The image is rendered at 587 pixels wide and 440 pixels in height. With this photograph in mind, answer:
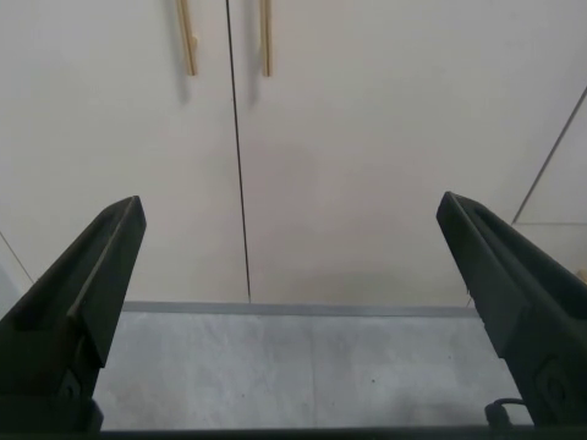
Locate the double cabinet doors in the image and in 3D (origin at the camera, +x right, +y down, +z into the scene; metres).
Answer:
(365, 146), at (0.090, -0.095, 0.528)

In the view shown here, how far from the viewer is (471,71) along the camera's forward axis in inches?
18.35

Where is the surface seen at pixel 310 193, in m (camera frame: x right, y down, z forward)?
(0.021, -0.037, 0.578)

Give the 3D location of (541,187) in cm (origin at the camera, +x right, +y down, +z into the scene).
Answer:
(34.3, -4.5, 58.2)

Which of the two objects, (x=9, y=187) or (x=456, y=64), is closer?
(x=456, y=64)

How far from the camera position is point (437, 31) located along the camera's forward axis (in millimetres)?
435

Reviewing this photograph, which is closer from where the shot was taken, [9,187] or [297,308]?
[9,187]

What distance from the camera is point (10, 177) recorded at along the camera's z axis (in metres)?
0.546

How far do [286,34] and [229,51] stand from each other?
0.065 meters

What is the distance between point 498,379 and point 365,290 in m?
0.318

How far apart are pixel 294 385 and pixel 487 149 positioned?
20.56 inches

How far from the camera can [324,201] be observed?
0.588 m

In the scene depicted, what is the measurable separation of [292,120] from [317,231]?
0.644ft

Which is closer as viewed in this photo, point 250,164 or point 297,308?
point 250,164

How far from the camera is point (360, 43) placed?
17.34 inches

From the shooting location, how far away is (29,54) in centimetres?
43.3

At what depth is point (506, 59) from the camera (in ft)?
1.505

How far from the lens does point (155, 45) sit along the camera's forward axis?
0.433 m
